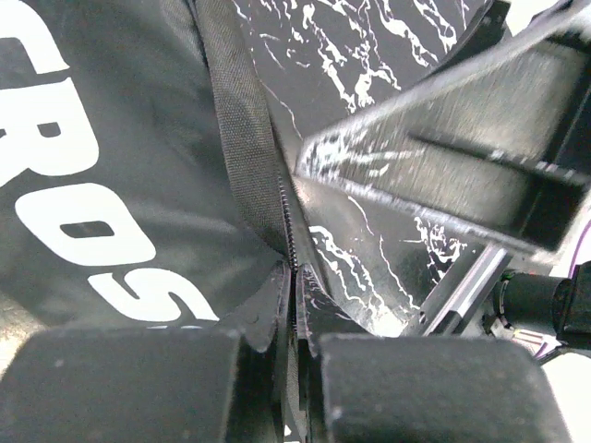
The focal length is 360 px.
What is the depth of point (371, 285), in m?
0.331
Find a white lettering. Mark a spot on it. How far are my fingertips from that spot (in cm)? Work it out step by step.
Where the fingertips would meet: pixel (292, 271), depth ≈ 14.9 cm
White lettering: pixel (46, 209), depth ≈ 22.3 cm
Forward = object depth - fingertip depth = 22.3 - 14.9 = 7.4 cm
Right of the fingertips ≈ -15.5 cm
Down from the fingertips ≈ -2.9 cm
Distance = √(forward² + right² + down²) = √(7.4² + (-15.5)² + (-2.9)²) = 17.4 cm
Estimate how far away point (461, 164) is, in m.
0.107
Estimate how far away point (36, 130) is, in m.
0.217
